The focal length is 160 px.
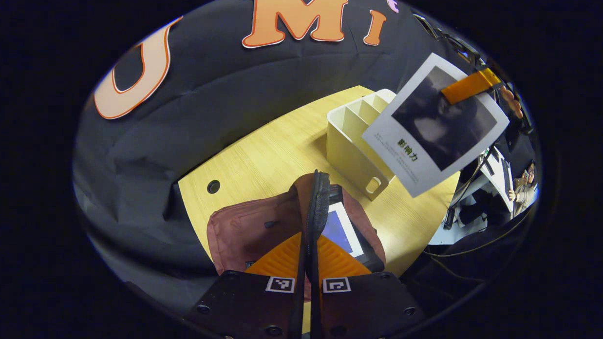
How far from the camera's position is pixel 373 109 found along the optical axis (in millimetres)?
405

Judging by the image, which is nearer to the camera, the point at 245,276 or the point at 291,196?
the point at 245,276

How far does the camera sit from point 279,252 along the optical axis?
0.100 meters

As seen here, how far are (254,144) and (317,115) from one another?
0.313m

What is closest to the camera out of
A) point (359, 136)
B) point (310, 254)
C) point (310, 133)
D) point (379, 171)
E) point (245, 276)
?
point (245, 276)

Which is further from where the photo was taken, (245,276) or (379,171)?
(379,171)

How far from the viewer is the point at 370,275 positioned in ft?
0.202

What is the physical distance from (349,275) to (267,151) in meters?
0.534

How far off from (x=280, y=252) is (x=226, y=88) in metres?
0.450

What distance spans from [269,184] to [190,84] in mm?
413

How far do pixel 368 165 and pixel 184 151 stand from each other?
22.28 inches

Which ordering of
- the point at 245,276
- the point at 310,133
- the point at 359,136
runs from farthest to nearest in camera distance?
the point at 310,133, the point at 359,136, the point at 245,276

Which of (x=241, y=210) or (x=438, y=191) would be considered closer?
(x=241, y=210)

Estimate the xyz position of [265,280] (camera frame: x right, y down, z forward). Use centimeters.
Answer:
(-2.0, 6.7, 6.1)

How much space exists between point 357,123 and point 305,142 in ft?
0.733

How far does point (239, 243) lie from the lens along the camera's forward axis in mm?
299

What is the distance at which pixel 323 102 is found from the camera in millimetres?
712

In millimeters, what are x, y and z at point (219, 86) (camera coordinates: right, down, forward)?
(-220, -256, 322)

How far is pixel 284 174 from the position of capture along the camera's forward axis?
0.501 m

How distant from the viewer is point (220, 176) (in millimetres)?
510

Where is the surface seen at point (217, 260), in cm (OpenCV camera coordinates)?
(-18.9, 22.6, 25.3)

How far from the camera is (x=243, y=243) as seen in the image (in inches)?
11.85

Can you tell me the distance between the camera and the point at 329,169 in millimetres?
505
